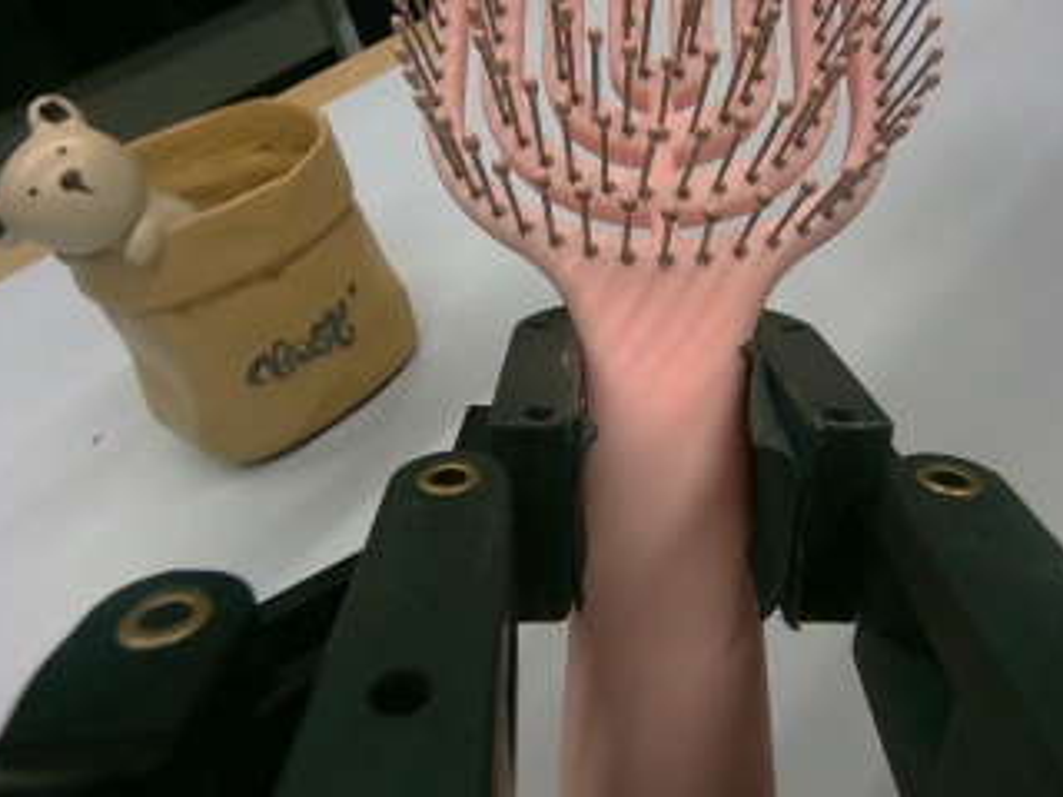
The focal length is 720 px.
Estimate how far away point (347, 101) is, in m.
0.402
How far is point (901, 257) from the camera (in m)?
0.242
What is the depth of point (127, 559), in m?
0.204
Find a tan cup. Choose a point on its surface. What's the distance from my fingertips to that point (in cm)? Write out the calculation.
Where the fingertips would meet: pixel (675, 411), depth ≈ 11.2 cm
Tan cup: pixel (260, 320), depth ≈ 19.1 cm
Forward = object depth − fingertip depth = 19.1 − 11.2 = 7.9 cm
Right of the fingertips ≈ -10.3 cm
Down from the fingertips ≈ -2.3 cm
Straight-line distance = √(forward² + right² + down²) = √(7.9² + (-10.3)² + (-2.3)²) = 13.2 cm
